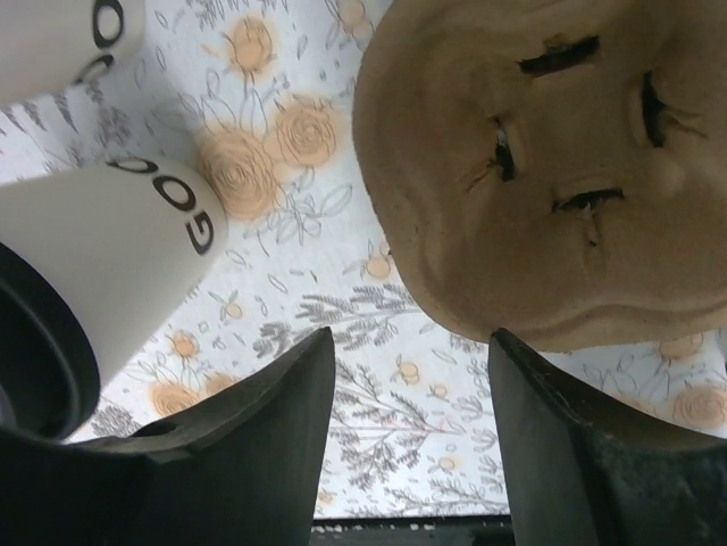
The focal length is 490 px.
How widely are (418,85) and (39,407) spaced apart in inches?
5.66

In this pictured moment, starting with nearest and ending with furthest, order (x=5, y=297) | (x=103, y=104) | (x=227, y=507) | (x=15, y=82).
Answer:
(x=227, y=507) → (x=5, y=297) → (x=15, y=82) → (x=103, y=104)

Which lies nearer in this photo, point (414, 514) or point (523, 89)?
point (523, 89)

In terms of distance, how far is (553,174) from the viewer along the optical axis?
0.16 m

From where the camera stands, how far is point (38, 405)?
152mm

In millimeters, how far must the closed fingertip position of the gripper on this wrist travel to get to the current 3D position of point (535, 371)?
51

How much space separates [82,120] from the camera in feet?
0.81

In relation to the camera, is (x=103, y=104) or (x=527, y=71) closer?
(x=527, y=71)

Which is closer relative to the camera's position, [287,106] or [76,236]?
[76,236]

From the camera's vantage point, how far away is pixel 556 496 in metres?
0.08

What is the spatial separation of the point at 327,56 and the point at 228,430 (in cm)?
16.2

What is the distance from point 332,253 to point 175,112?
93mm

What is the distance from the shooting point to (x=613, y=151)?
0.492 ft

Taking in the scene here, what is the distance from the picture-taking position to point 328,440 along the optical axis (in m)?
0.30

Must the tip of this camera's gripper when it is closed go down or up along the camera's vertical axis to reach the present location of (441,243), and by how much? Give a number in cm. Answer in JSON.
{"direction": "up", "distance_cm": 2.9}

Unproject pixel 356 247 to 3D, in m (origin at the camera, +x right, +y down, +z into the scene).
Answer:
(-0.003, -0.012, 0.233)

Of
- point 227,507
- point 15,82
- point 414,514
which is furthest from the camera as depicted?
point 414,514

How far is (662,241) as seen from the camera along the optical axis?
13.0 centimetres

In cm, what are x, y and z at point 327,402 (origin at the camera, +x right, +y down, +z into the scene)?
(-1.0, 3.6, 13.9)

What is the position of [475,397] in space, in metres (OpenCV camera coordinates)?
(0.059, 0.065, 0.253)

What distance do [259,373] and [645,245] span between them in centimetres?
11.2

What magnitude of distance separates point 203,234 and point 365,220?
7.1 cm

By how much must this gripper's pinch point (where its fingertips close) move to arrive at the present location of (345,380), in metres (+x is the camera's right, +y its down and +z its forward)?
(-0.024, 0.039, 0.126)

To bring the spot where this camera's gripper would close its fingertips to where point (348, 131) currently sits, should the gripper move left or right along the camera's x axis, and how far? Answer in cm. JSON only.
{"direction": "left", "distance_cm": 2.1}

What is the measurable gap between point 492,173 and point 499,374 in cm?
6.9

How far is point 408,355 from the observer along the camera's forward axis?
0.832 feet

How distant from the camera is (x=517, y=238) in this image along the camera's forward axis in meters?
0.16
